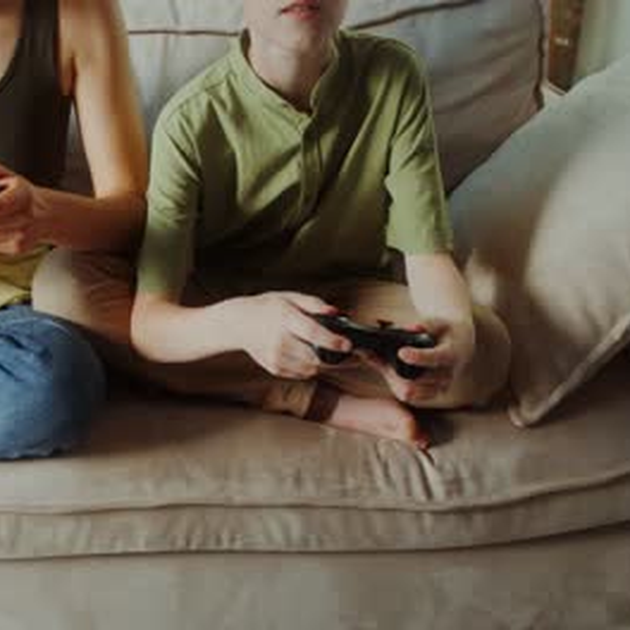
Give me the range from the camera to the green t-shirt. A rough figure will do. Around 2.1 m.
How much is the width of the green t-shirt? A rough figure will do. Around 0.4 m.
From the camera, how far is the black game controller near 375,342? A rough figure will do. Around 1.9 m.
